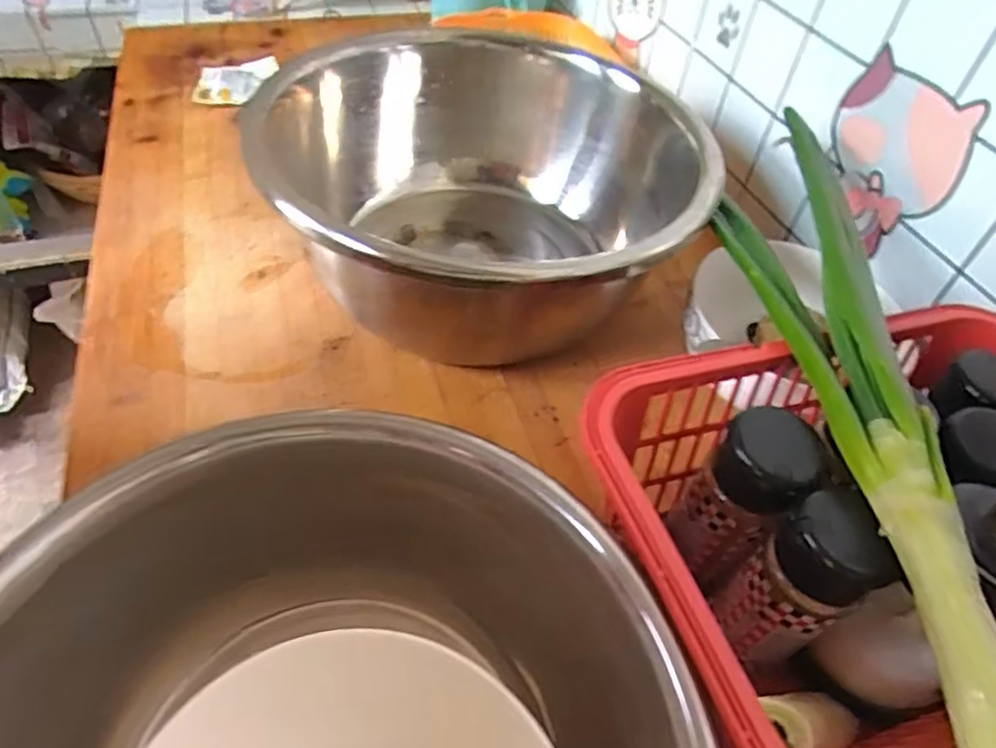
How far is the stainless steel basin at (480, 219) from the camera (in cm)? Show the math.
Opposite edges: (244, 165), (725, 165)
True span ≈ 32.7 cm
Apparent span = 725 − 244 = 481 px
Focal length ≈ 640 px
Distance from the camera = focal length × true span / apparent span = 640 × 32.7 / 481 = 43.5 cm
